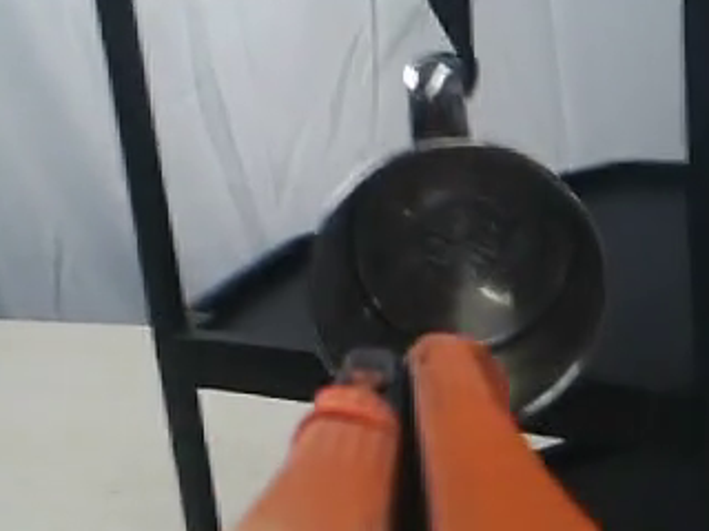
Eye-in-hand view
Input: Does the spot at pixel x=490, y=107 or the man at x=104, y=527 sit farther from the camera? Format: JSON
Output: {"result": null}
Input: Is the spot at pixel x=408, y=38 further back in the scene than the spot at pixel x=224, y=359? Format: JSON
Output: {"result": true}
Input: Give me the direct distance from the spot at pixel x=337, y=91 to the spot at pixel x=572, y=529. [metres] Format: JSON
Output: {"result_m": 0.791}
